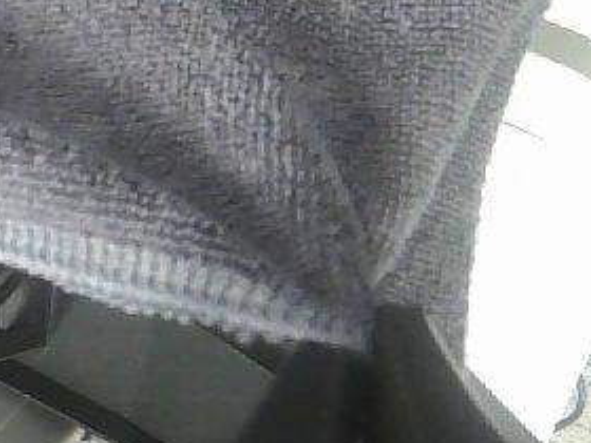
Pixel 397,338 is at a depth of 10.9 cm.
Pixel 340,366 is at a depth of 10.3 cm.
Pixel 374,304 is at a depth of 11.9 cm.
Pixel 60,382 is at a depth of 41.0 cm.
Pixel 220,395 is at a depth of 36.6 cm.
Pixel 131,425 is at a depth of 40.0 cm.
